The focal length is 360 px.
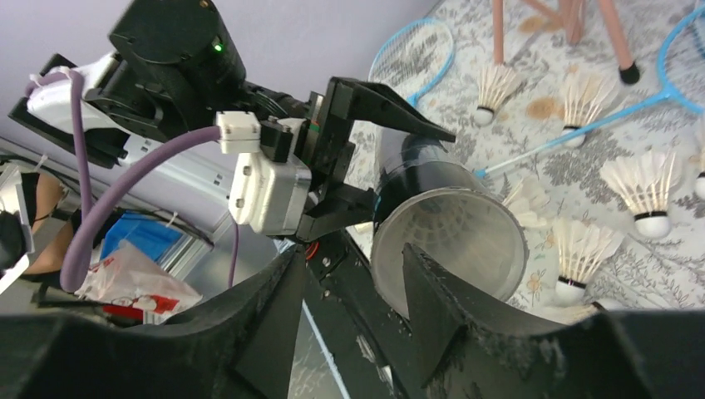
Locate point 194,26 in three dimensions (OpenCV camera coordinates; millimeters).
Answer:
(-94, -104, 208)

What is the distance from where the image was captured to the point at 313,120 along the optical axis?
233mm

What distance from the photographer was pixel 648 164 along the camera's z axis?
1.128 ft

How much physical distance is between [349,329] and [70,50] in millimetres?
664

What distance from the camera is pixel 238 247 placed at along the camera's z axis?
0.813 metres

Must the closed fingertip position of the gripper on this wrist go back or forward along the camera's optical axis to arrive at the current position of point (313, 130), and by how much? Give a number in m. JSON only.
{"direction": "forward", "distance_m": 0.084}

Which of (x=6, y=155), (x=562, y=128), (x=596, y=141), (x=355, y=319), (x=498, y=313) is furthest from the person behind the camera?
(x=6, y=155)

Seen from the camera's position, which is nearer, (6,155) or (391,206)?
(391,206)

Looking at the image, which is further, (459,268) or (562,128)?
(562,128)

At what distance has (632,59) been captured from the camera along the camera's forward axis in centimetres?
42.5

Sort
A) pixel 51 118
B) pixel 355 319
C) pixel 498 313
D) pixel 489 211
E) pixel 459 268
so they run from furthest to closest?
pixel 355 319
pixel 51 118
pixel 459 268
pixel 489 211
pixel 498 313

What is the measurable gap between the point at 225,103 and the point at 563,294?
0.371 m

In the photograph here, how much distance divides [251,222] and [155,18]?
13.4 centimetres

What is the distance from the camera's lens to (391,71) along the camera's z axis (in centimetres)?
76.3

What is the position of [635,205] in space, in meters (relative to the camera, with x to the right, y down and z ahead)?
(0.282, 0.002, 0.358)

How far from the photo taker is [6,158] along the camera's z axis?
0.630 m

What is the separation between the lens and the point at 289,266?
0.369 feet

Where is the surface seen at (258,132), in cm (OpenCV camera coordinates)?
(-4.9, -3.5, 17.9)

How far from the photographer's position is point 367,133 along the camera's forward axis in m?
0.718

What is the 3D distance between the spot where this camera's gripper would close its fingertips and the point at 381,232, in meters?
0.019

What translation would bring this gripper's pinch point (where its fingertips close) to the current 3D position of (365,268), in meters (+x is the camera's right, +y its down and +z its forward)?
(0.016, 0.083, 0.419)

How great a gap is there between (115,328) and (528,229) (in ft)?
1.542

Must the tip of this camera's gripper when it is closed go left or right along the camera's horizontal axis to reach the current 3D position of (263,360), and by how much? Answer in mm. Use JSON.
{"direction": "left", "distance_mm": 19}

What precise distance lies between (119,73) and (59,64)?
212 millimetres

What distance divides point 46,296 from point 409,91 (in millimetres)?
1748

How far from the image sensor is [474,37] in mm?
657

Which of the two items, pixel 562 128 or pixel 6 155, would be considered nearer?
pixel 562 128
